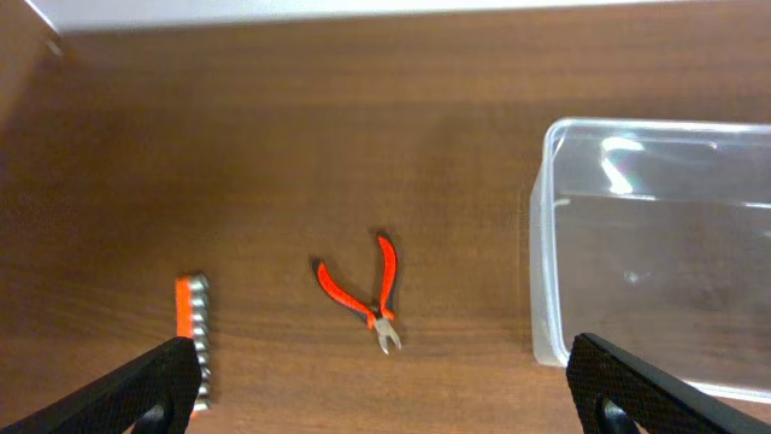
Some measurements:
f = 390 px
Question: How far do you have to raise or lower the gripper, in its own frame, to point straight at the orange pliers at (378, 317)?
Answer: Down by 6 in.

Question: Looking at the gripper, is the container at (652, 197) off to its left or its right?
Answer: Right.

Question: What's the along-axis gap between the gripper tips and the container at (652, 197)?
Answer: 11 in.

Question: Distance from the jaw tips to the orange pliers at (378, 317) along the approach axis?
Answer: 8 in.

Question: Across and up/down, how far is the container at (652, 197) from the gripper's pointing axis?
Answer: Right by 10 in; down by 3 in.

